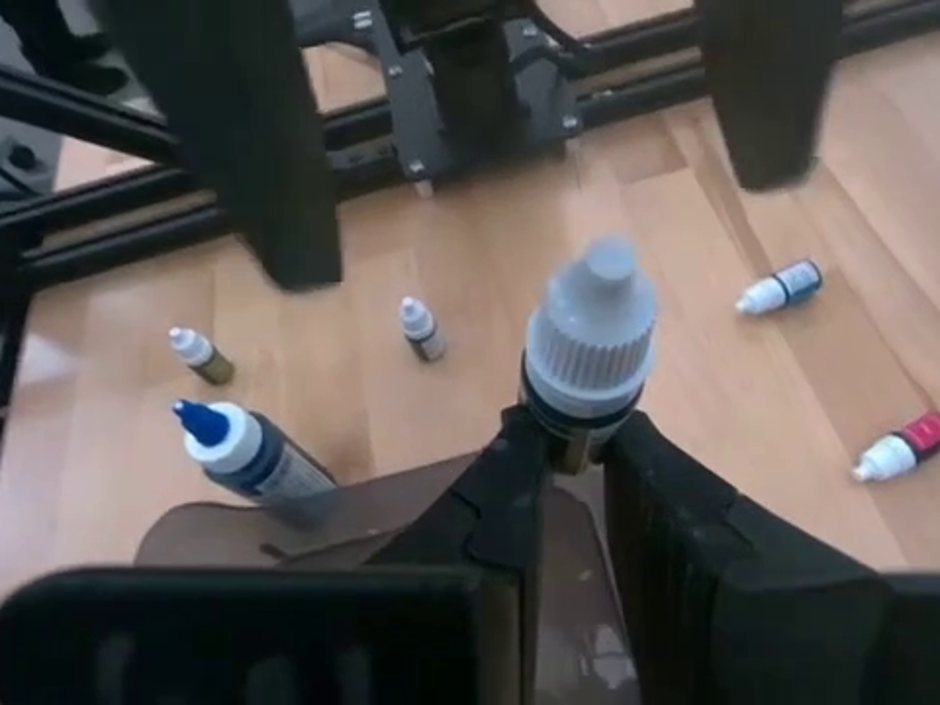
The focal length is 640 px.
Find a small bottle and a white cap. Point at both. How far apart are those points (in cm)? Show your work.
Small bottle: pixel (919, 441), depth ≈ 29.3 cm
White cap: pixel (588, 329), depth ≈ 8.1 cm
Offset in the image plane ≈ 18.5 cm
Depth offset = 29.3 - 8.1 = 21.2 cm
Distance = √(offset in the image plane² + depth offset²) = √(18.5² + 21.2²) = 28.1 cm
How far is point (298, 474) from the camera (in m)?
0.297
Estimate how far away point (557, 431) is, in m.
0.096
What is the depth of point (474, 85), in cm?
40.6
